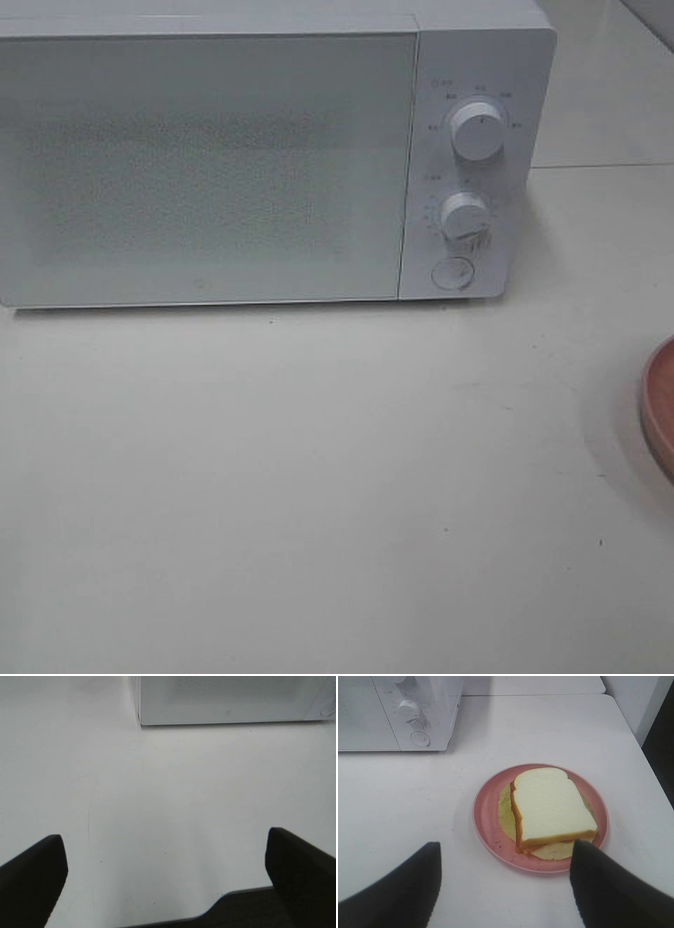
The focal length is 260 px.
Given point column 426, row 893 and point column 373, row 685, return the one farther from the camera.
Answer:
point column 373, row 685
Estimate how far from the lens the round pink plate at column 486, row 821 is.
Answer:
16.3 inches
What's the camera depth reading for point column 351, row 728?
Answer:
19.4 inches
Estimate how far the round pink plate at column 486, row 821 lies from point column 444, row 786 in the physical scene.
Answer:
4.8 inches
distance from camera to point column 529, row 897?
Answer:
13.5 inches
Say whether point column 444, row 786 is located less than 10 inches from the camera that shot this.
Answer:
no
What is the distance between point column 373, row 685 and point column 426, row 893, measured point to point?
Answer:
17.0 inches
